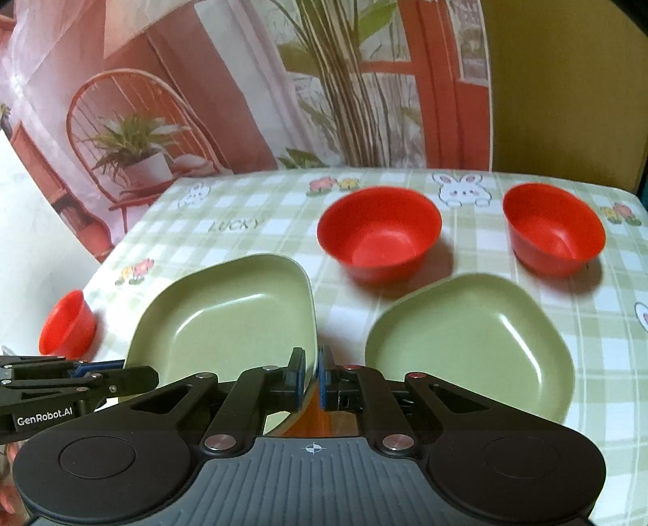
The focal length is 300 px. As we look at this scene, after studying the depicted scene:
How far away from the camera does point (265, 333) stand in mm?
194

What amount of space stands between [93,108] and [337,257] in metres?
0.659

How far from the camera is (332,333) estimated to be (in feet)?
0.901

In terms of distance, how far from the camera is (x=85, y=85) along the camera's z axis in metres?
0.413

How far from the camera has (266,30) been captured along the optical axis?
0.332 metres

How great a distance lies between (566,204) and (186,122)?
0.639m

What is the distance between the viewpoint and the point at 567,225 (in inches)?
9.46

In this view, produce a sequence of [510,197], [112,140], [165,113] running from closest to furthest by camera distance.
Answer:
[510,197] < [165,113] < [112,140]

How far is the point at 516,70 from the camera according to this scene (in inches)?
10.85

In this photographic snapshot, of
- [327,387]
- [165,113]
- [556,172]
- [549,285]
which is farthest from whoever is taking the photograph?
[165,113]

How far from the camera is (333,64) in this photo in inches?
14.27

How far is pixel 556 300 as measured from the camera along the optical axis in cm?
21.9

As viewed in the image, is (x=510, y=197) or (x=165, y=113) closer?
(x=510, y=197)

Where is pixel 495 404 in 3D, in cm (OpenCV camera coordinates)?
(4.8, 3.2, 6.4)

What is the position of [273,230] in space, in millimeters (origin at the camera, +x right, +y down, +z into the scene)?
(-49, -69, 399)

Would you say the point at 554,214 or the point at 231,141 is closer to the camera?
the point at 554,214

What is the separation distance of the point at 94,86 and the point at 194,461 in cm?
72.5

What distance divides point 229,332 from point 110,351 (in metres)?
0.253

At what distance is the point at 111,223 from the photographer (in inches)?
32.38

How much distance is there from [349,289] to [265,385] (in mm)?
221

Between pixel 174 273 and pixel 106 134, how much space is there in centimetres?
46.9

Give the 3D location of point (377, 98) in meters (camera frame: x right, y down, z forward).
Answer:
(0.101, -0.276, 0.389)

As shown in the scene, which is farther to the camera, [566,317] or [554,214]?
[554,214]
